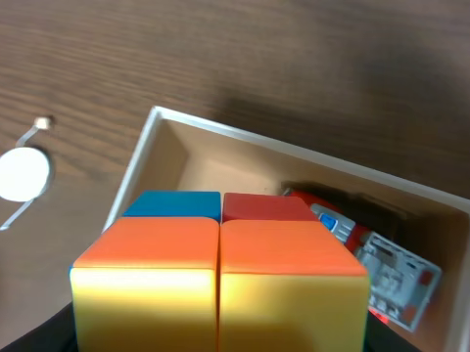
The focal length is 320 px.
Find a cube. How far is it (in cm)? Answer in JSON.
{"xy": [293, 304], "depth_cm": 5.8}
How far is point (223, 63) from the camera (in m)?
0.294
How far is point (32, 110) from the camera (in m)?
0.309
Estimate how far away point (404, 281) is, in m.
0.179
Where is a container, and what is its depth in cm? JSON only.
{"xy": [219, 169], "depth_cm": 27.7}
